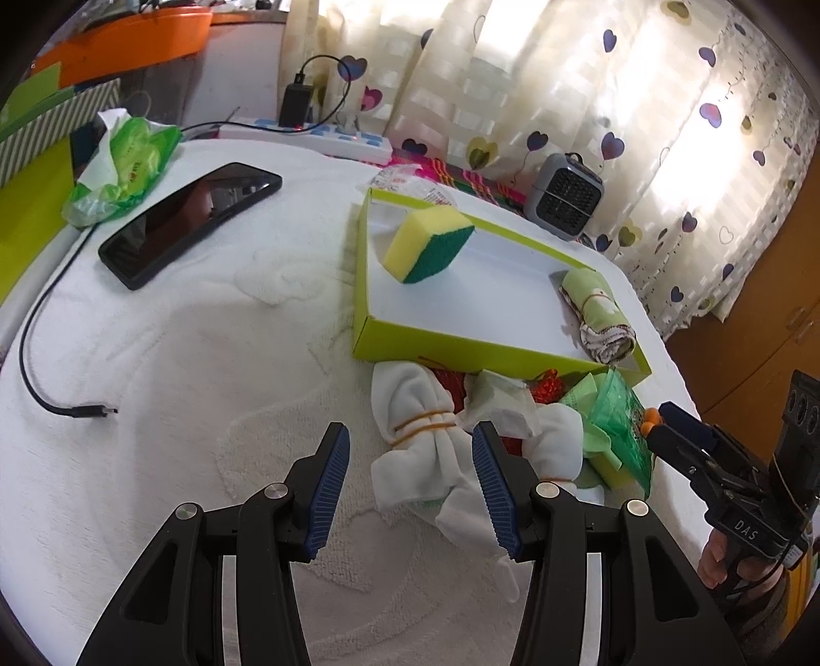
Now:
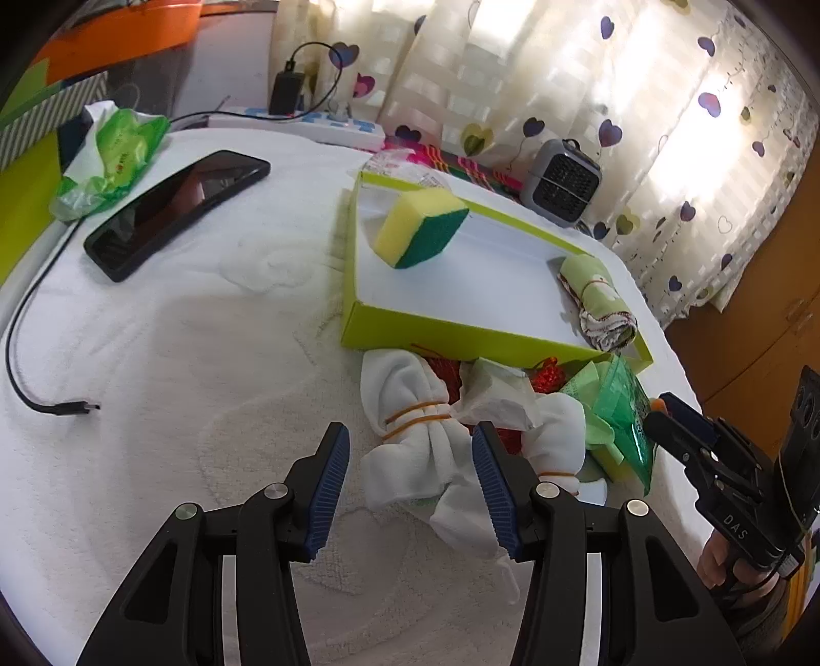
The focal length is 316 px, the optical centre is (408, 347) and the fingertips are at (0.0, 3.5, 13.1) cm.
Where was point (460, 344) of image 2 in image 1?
[465, 357]
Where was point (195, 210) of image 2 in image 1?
[210, 222]
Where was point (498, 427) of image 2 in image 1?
[500, 435]
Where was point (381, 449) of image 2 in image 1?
[389, 455]
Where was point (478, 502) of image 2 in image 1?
[479, 504]
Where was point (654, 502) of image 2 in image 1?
[654, 505]
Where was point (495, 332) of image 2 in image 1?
[498, 345]
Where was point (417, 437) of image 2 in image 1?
[424, 444]
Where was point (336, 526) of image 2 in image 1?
[346, 527]
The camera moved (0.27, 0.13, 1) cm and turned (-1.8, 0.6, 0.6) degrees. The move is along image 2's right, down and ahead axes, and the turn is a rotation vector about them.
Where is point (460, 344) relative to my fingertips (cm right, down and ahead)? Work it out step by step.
In image 1: (465, 357)
Lens distortion: small
Corrected for the turn = (465, 357) rotated by (1.8, -0.6, -0.6) degrees = (462, 346)
Parallax in x = 462 - 460 = 2 px, too small to triangulate
Depth: about 17.7 cm
Right of the camera = (x - centre x) * depth / focal length = (460 - 408) * 17.7 / 316 = 2.9 cm
Down from the camera = (y - centre y) * depth / focal length = (344 - 347) * 17.7 / 316 = -0.2 cm
From the fingertips = (right, down, depth) - fingertips = (2.9, -0.2, 17.7) - (0.0, 3.5, 13.1) = (2.9, -3.7, 4.6) cm
Would the fingertips close on that exact spot? no
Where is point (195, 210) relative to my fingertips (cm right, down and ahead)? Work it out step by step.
In image 1: (210, 222)
Lens distortion: too large to triangulate
Depth: about 17.3 cm
Right of the camera: about -15.3 cm
Down from the camera: about -9.8 cm
From the fingertips = (right, down, depth) - fingertips = (-15.3, -9.8, 17.3) - (0.0, 3.5, 13.1) = (-15.3, -13.3, 4.2) cm
Would the fingertips close on that exact spot? no
